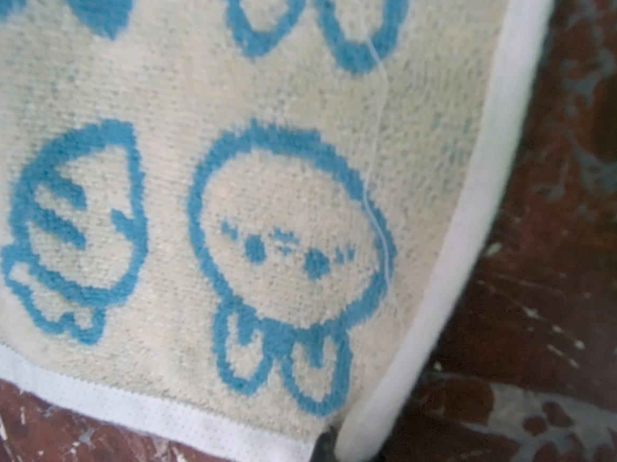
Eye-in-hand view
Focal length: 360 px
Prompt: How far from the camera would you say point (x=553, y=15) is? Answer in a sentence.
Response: The camera sees point (x=553, y=15) at a depth of 59 millimetres.

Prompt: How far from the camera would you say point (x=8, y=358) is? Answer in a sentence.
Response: The camera sees point (x=8, y=358) at a depth of 131 millimetres.

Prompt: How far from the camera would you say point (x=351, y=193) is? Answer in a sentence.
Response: The camera sees point (x=351, y=193) at a depth of 76 millimetres.

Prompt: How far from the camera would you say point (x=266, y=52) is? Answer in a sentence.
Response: The camera sees point (x=266, y=52) at a depth of 75 millimetres.

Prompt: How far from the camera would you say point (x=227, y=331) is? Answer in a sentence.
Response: The camera sees point (x=227, y=331) at a depth of 96 millimetres.

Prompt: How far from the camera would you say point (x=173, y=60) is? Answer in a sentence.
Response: The camera sees point (x=173, y=60) at a depth of 83 millimetres.

